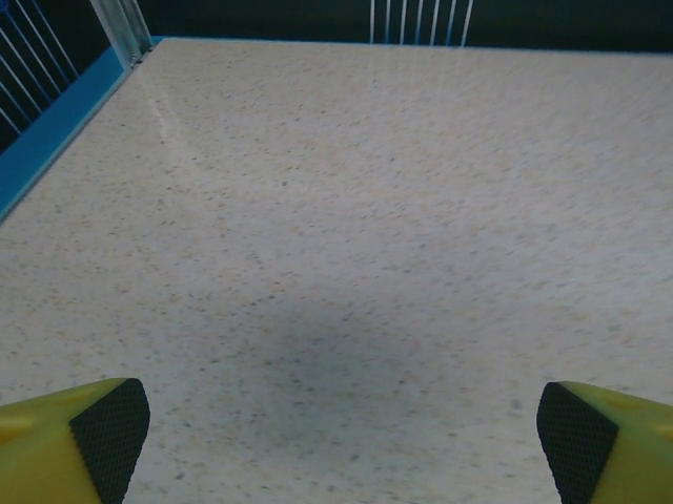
closer to camera: pixel 142,360 or pixel 385,180? -> pixel 142,360
Along the viewing direction, how far away is pixel 578,375 in millimetres? -> approximately 235 millimetres
the depth at pixel 54,191 in millimetres? -> approximately 354 millimetres
What's the distance from my viewpoint to pixel 381,137 in millimetres? -> approximately 378 millimetres
